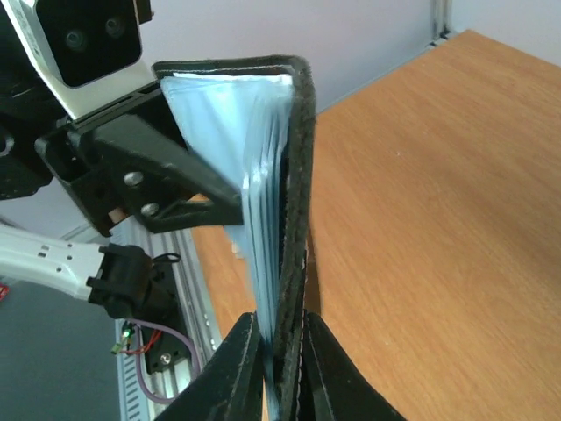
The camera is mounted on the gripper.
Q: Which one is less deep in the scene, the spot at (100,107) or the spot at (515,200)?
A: The spot at (100,107).
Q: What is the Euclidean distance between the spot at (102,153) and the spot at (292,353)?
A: 13.9 cm.
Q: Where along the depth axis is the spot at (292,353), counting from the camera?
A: 7.4 cm.
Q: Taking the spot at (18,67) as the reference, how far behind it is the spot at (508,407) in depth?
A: 15.3 cm.
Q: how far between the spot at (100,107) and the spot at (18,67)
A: 6.8 cm.
